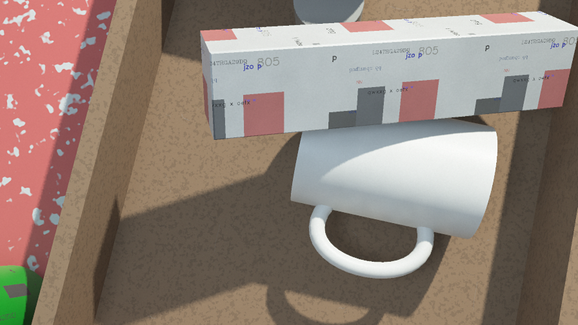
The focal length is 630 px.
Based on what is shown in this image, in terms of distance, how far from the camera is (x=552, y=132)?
1.399 feet

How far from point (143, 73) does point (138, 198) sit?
0.087 meters

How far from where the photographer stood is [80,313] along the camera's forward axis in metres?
0.403

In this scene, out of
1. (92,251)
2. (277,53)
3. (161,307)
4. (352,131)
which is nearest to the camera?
(277,53)

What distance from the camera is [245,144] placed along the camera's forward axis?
443mm

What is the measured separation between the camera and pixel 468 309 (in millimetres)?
421

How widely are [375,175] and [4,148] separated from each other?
26.8 cm

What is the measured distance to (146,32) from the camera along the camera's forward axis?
0.413m

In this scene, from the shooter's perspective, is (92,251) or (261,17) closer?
(92,251)

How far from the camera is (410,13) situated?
44.9 centimetres

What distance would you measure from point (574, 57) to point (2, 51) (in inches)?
15.71

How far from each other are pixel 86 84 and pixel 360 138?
212 mm

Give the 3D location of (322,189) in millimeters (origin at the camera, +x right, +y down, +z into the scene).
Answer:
(20, 16, 376)

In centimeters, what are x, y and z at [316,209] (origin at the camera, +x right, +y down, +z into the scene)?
(1.7, 2.9, 39.1)

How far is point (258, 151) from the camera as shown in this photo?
44.2 centimetres

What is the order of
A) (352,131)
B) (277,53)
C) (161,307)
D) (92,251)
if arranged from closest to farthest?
(277,53)
(352,131)
(92,251)
(161,307)

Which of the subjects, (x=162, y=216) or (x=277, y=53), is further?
(x=162, y=216)

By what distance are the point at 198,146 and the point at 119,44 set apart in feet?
0.312

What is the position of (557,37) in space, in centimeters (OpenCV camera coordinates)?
(15.0, -7.0, 35.4)

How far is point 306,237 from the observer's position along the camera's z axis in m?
0.432

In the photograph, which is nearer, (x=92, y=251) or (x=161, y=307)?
(x=92, y=251)

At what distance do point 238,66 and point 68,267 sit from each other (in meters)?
0.157

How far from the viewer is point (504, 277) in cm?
42.3
